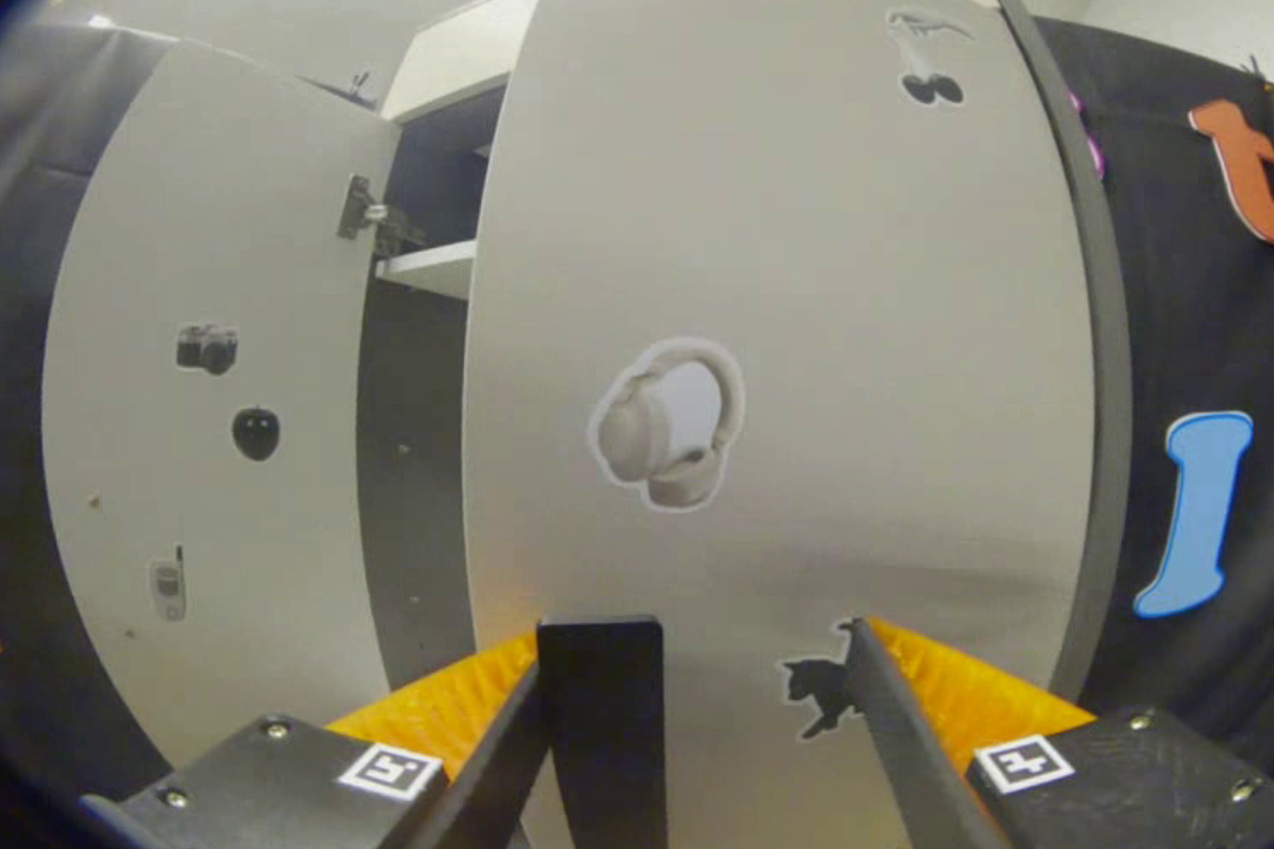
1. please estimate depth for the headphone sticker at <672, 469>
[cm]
About 14.3 centimeters.
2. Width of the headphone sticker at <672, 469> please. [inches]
About 1.5 inches.
